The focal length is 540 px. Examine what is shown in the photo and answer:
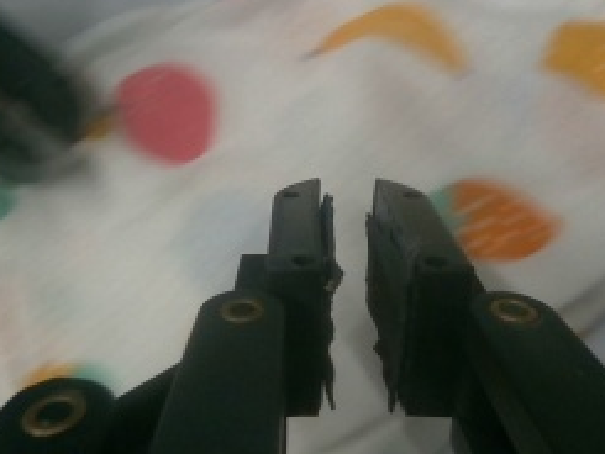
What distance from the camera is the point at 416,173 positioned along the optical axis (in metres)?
0.139

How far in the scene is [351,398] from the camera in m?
0.121

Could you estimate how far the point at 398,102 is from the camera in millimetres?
145

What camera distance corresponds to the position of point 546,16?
14.9 cm

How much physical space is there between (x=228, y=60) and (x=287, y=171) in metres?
0.043

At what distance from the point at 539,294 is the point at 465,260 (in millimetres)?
55

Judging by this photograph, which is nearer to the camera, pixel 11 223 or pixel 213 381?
pixel 213 381

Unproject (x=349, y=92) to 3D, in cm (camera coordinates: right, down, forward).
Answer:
(1.3, -3.8, 14.9)

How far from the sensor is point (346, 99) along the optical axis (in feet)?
0.488

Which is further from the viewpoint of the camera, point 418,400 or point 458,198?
point 458,198

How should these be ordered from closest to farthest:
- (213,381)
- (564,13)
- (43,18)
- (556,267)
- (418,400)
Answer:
(213,381)
(418,400)
(556,267)
(564,13)
(43,18)

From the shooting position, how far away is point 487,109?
0.467 ft

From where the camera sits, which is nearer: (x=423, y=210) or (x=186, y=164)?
(x=423, y=210)

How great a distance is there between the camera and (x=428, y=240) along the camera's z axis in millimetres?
82

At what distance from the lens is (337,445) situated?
0.118m

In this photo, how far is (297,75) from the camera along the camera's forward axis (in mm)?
157

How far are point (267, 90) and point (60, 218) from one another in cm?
7.4

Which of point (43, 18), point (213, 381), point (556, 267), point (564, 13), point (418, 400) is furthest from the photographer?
point (43, 18)

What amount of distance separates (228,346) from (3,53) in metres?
0.129

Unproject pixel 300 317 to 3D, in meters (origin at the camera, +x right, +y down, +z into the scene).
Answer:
(0.000, 0.013, 0.079)

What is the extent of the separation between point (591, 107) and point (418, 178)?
0.163 ft

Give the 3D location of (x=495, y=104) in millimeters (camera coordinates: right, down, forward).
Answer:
(51, -33, 143)

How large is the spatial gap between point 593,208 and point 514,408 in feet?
0.292
